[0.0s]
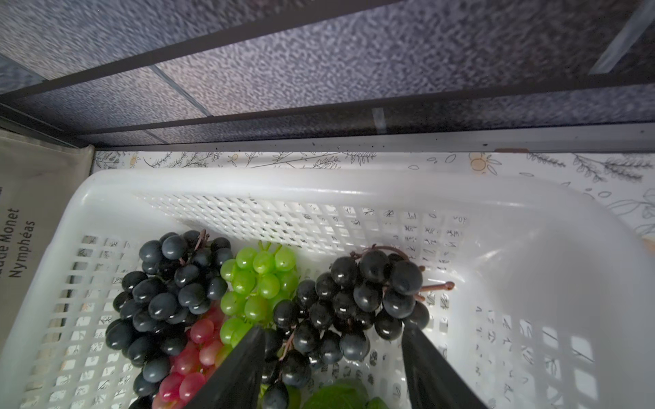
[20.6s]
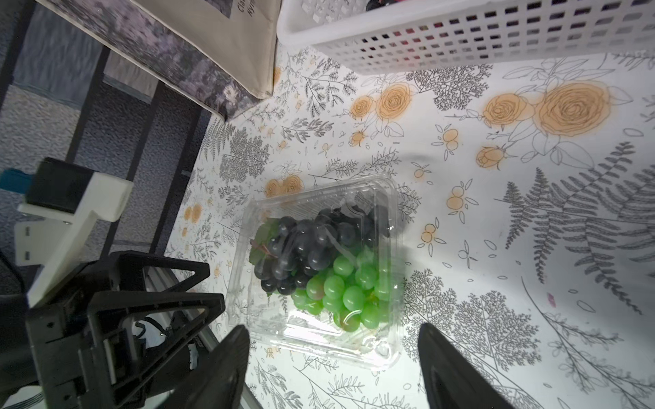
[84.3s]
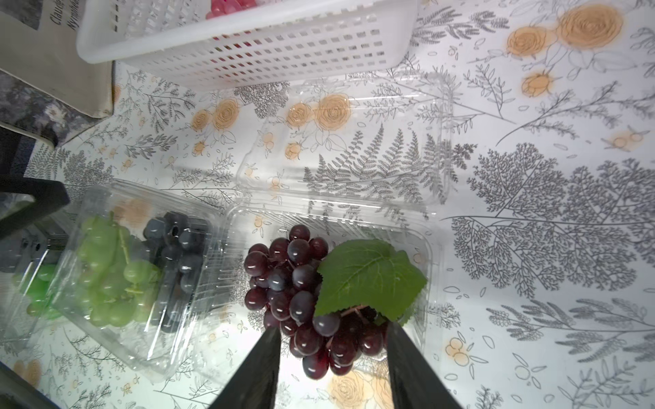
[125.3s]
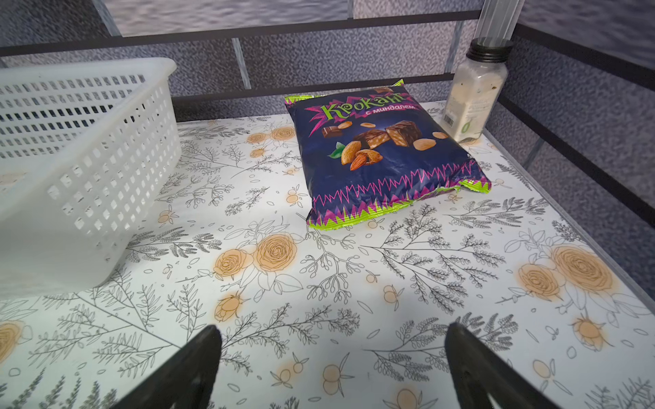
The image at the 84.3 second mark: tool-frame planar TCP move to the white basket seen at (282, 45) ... 0.042 meters left / 0.115 meters up
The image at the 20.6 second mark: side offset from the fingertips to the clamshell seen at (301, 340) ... 0.034 meters left
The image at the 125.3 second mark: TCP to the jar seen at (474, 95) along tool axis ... 0.243 meters
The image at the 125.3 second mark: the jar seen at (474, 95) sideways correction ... 0.172 meters right
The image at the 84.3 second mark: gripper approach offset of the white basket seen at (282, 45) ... 0.165 meters
